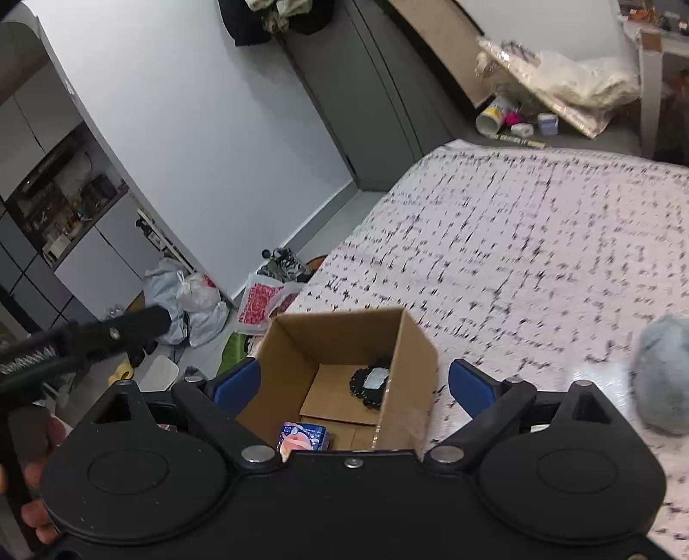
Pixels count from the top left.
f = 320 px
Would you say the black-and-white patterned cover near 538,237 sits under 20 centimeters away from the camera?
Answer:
No
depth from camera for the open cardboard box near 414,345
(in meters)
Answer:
~0.251 meters
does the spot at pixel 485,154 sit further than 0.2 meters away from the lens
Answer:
Yes
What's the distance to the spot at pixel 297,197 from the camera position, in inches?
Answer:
~58.7 inches
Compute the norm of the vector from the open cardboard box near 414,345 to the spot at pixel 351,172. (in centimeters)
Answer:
~155.6 centimeters
